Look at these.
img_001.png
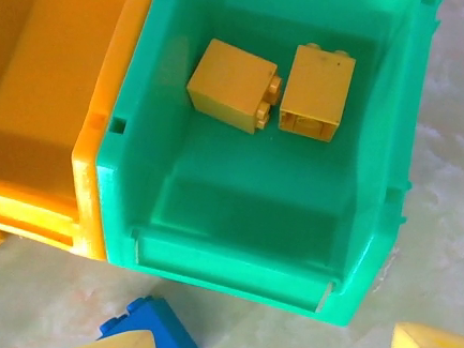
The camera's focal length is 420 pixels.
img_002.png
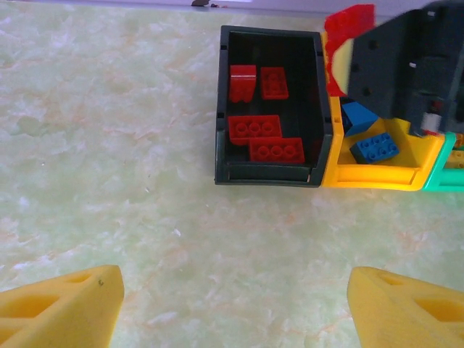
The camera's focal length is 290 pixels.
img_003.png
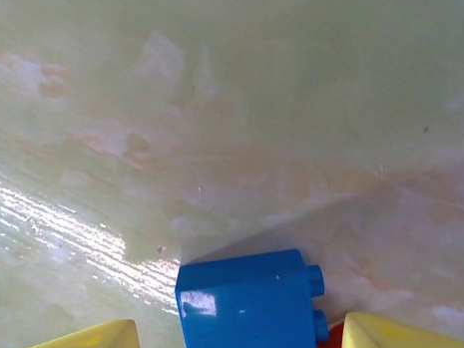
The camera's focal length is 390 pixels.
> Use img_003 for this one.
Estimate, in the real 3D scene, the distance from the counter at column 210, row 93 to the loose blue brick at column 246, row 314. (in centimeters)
6.5cm
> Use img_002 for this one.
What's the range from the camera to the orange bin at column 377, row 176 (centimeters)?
32.1cm
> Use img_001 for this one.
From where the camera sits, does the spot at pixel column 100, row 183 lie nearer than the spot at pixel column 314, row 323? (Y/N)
Y
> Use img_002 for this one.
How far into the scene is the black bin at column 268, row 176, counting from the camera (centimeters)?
31.7cm
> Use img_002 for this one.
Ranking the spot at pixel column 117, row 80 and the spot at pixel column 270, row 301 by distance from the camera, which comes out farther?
the spot at pixel column 117, row 80
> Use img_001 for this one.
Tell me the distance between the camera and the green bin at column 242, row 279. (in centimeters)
19.4cm
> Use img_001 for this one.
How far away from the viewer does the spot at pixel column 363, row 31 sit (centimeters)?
25.0cm
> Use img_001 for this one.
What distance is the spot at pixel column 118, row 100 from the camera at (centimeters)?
17.4cm
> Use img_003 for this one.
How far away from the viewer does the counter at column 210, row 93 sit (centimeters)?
11.1cm
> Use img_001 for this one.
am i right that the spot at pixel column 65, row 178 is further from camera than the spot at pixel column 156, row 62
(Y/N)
Y
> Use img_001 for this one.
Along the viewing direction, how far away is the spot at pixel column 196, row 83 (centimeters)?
22.1cm
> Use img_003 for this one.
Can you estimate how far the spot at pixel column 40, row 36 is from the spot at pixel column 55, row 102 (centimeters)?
1.8cm
